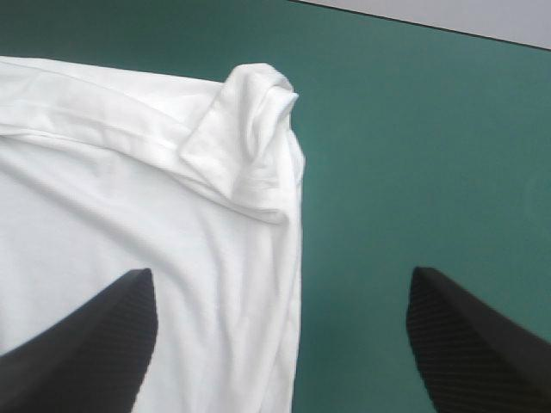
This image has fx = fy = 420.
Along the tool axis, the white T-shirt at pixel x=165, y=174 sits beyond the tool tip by 9 in.
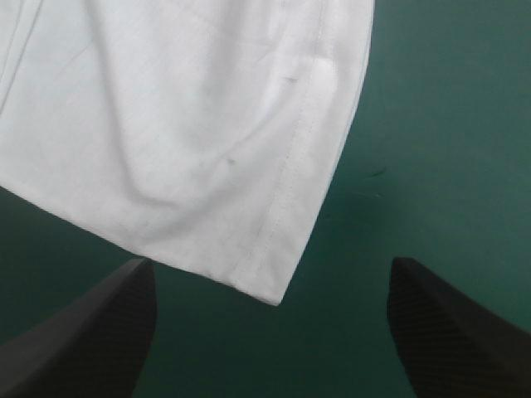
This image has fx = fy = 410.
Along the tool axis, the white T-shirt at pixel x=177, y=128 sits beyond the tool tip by 4 in.
